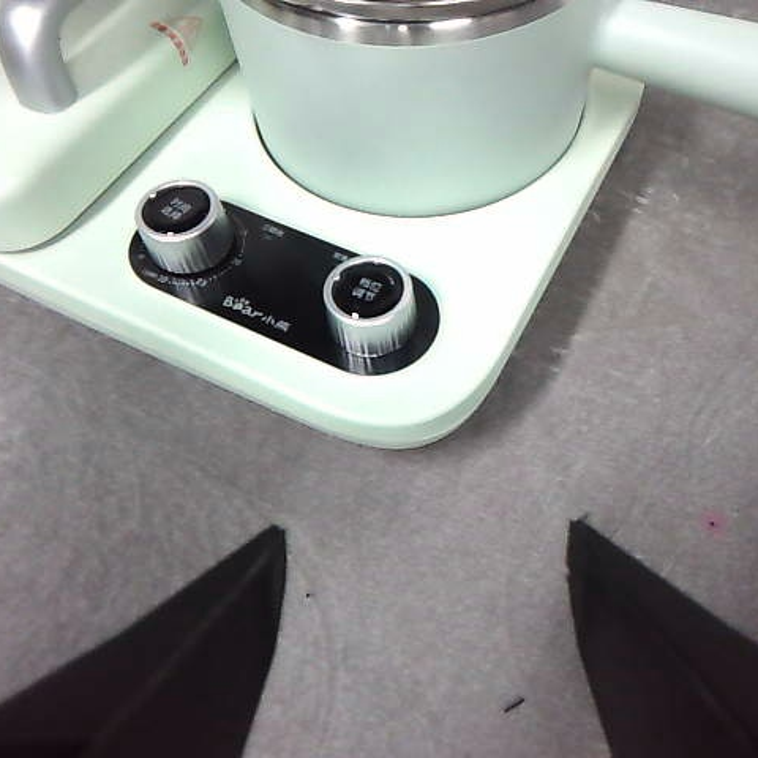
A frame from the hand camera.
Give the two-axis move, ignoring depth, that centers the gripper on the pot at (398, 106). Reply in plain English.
0.9 cm left and 7.0 cm up should do it.
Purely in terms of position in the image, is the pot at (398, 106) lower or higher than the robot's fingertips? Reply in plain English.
In the image, the pot at (398, 106) appears higher than the robot's fingertips.
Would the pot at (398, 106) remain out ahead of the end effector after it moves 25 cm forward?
nope
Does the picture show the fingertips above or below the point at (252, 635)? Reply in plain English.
The fingertips appear above the point at (252, 635) in the picture.
